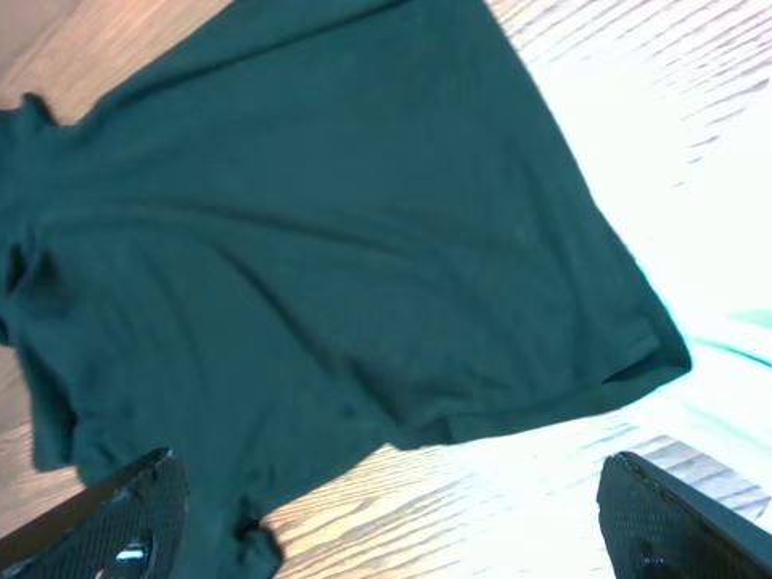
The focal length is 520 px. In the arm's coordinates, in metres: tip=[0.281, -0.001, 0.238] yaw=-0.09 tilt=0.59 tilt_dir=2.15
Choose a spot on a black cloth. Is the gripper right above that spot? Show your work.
Black cloth: at (293, 264)
Where the gripper would land: (547, 354)
Gap right in the picture ≈ -0.190 m
Gap up in the picture ≈ 0.060 m
Picture right, in the arm's axes = (cos(yaw), sin(yaw)) = (cos(-0.09), sin(-0.09)) = (0.996, -0.090)
Picture up, in the arm's axes = (-sin(yaw), cos(yaw)) = (0.090, 0.996)
Move = gap right × picture right + gap up × picture up = -0.190 × (0.996, -0.090) + 0.060 × (0.090, 0.996) = (-0.184, 0.077) m
New position = tip + move = (0.281, -0.001) + (-0.184, 0.077) = (0.097, 0.076) m
Distance to move = √((-0.184)² + 0.077²) = 0.199 m
Lined up (within 0.02 m)? 0.199 ≥ 0.02, so no
